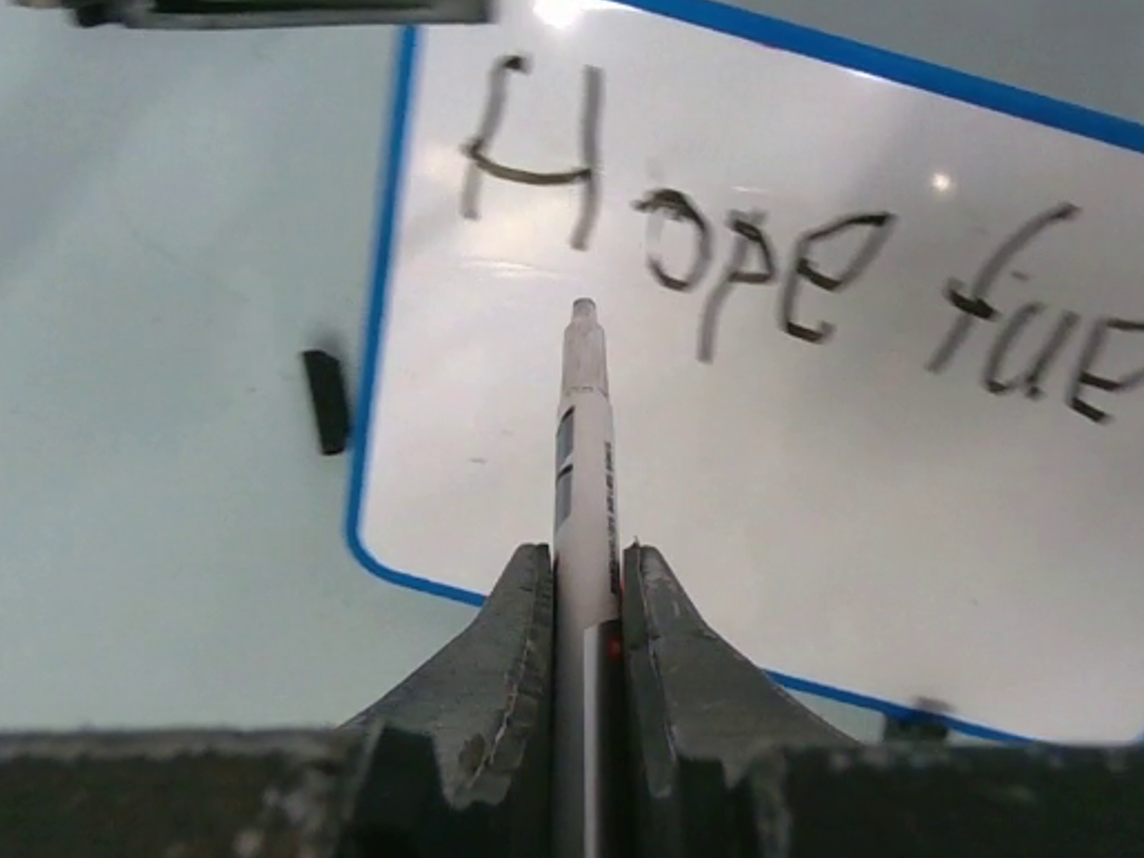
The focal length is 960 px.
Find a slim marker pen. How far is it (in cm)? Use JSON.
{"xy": [583, 445], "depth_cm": 15.8}
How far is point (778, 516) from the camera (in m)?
0.31
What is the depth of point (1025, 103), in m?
0.23
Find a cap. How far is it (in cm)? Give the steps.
Location: (327, 401)
Endpoints: (320, 349), (340, 452)
Size in pixels = √((340 − 320)² + (452 − 349)²) = 105 px
Real size ≈ 4.2 cm
Depth = focal length × real size / size in pixels = 960 × 4.2 / 105 = 38.4 cm
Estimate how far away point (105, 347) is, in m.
0.38
